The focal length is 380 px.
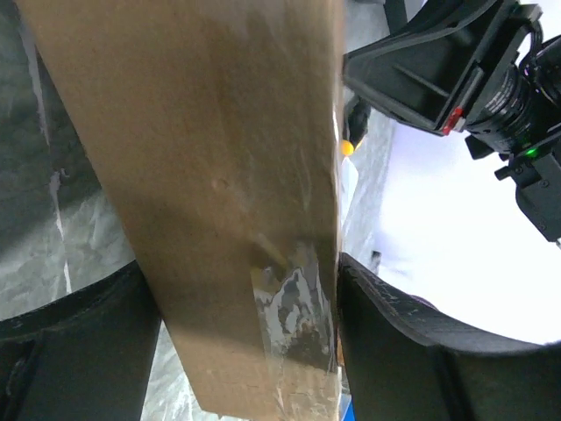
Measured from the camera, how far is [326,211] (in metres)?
0.097

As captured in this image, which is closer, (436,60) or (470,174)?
(436,60)

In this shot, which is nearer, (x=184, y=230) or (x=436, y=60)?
(x=184, y=230)

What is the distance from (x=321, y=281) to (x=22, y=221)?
12.1 centimetres

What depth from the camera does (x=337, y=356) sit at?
0.130m

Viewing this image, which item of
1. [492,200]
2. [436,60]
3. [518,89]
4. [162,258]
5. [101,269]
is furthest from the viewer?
[492,200]

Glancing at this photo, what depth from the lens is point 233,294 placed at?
11.6 centimetres

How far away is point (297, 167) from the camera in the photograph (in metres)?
0.090

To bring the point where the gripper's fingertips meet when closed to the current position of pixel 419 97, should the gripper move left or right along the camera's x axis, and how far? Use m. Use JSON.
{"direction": "right", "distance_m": 0.109}

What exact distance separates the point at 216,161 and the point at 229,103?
0.015 metres

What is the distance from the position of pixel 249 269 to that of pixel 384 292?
0.038 metres

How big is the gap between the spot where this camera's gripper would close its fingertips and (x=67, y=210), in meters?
0.084

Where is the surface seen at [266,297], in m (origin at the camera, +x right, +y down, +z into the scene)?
(-0.004, 0.027, 0.115)

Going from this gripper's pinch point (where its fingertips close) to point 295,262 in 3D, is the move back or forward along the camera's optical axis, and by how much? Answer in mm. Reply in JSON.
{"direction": "back", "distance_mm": 42}

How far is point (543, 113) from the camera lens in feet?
0.994

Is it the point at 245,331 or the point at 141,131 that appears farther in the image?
the point at 245,331

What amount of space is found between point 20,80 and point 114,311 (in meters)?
0.099

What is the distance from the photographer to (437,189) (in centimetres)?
71.0

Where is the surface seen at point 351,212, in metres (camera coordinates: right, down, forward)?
(0.103, 0.003, 0.554)

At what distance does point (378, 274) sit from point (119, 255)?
0.705m

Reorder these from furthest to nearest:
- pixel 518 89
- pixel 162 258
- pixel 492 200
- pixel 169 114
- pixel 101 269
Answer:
1. pixel 492 200
2. pixel 518 89
3. pixel 101 269
4. pixel 162 258
5. pixel 169 114

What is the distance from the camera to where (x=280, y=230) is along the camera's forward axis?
3.97 inches

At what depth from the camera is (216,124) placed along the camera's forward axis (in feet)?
0.280

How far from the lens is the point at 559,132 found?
11.91 inches

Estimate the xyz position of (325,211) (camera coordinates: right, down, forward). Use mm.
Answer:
(11, 0, 97)

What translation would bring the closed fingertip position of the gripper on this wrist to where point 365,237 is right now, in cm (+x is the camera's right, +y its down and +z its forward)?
(16.4, 2.9, 53.3)

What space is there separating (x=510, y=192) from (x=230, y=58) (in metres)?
0.700
